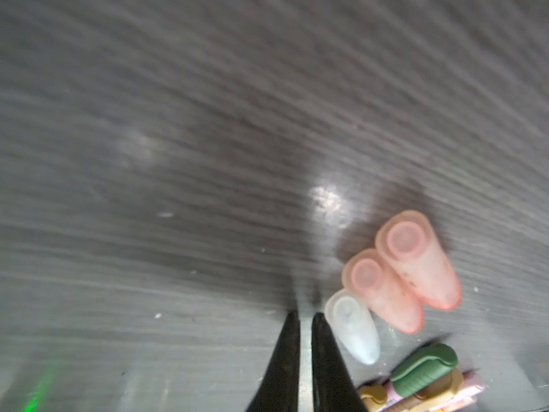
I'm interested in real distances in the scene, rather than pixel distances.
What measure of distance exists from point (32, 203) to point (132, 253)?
0.021 meters

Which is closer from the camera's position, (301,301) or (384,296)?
(384,296)

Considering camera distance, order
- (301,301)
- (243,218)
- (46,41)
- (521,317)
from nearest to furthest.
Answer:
1. (46,41)
2. (243,218)
3. (301,301)
4. (521,317)

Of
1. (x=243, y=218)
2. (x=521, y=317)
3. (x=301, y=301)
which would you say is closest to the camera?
(x=243, y=218)

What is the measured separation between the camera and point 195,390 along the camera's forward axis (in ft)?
0.464

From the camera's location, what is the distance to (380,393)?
162 millimetres

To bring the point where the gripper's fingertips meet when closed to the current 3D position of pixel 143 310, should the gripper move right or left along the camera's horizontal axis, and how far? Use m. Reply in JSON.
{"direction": "left", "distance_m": 0.055}

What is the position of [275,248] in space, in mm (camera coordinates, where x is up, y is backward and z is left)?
(-12, -70, -1)

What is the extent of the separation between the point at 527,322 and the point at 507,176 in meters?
0.140

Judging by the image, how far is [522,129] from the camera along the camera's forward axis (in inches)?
1.90

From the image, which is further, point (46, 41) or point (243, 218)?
point (243, 218)

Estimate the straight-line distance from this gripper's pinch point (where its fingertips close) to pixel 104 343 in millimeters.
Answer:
75

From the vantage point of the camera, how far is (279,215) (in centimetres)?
6.2

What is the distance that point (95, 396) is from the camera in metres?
0.130

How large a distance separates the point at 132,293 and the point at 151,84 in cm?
6.2

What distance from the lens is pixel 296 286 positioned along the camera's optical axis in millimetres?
83

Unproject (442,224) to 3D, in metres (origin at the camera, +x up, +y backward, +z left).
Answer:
(-0.006, -0.067, -0.054)

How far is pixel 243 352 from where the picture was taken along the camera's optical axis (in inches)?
4.51

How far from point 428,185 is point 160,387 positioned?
155 millimetres

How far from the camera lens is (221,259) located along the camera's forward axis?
71mm

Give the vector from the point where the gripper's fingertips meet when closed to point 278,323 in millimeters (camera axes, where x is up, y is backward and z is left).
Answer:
(1, -4, 10)

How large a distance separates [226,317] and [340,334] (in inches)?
1.74

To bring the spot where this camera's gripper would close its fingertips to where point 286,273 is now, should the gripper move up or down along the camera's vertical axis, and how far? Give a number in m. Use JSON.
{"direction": "up", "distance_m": 0.026}

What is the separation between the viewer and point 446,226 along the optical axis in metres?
0.068

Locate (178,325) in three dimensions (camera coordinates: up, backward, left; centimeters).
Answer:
(-4.2, -9.4, 3.5)

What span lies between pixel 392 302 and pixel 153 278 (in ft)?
0.243
